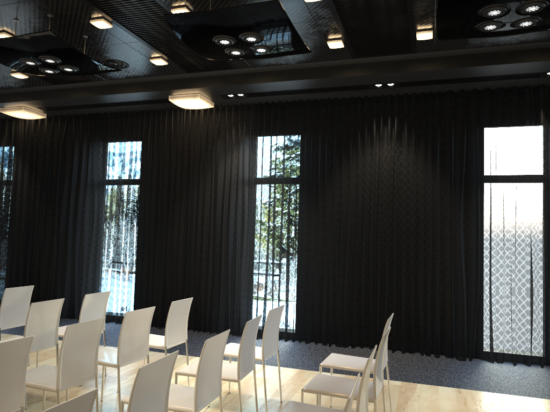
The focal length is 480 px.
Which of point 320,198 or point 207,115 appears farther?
point 207,115

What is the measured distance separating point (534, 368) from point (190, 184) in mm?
5277

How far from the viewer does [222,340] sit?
306cm

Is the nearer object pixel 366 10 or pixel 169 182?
pixel 366 10

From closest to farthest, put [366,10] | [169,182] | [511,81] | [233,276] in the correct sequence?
[366,10] → [511,81] → [233,276] → [169,182]

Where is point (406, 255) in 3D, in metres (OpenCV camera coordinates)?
(1.74, 0.66, 6.32)

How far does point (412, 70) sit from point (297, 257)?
2.89 meters

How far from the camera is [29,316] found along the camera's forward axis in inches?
158

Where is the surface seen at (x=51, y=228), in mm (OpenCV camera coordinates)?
(-3858, 395, 8234)

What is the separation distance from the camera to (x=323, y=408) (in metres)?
2.85

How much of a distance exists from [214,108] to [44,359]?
13.5ft

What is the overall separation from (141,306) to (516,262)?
5.42 metres

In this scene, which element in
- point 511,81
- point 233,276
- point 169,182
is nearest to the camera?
point 511,81

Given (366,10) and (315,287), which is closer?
(366,10)

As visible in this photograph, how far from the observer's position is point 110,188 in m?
7.82

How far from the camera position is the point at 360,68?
19.4 feet

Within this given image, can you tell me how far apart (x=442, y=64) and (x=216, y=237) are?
3.89 meters

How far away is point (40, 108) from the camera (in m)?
7.95

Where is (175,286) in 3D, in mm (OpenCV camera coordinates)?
(-1511, 1225, 7264)

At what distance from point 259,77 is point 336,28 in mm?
1621

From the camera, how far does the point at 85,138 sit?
8.11 m

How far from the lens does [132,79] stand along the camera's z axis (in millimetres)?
6818

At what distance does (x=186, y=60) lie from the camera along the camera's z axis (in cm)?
608
